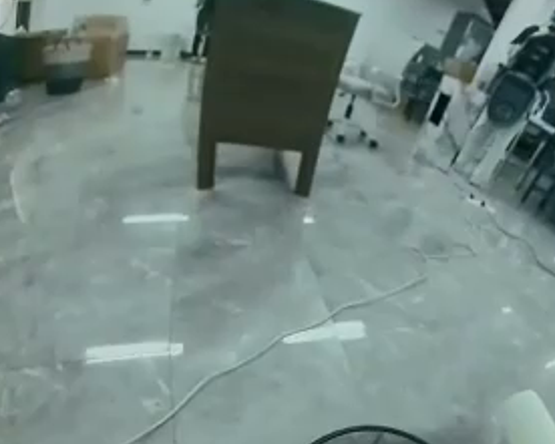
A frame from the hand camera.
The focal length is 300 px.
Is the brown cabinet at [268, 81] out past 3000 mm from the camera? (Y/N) N
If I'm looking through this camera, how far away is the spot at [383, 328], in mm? Approximately 762 mm.
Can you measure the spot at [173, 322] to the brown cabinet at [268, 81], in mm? Straight line: 827 mm.
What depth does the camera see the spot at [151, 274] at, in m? Estimated at 0.886 m.
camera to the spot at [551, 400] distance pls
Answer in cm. 52.8 cm, roughly.
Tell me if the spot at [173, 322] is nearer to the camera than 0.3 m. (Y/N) N
